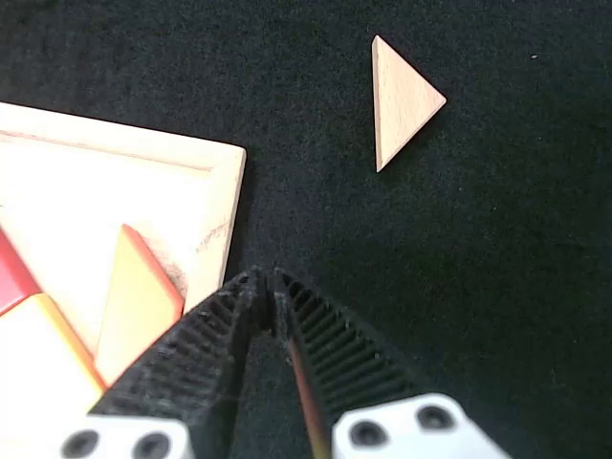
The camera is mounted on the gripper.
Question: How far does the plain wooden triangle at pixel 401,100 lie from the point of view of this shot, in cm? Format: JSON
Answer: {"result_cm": 15.4}

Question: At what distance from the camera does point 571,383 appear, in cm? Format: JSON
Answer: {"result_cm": 15.9}

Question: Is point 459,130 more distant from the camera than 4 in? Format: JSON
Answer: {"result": true}

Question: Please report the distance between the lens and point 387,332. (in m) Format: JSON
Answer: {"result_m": 0.157}

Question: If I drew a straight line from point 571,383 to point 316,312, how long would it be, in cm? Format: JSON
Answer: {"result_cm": 11.2}

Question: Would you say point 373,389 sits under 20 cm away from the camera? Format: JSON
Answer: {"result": true}

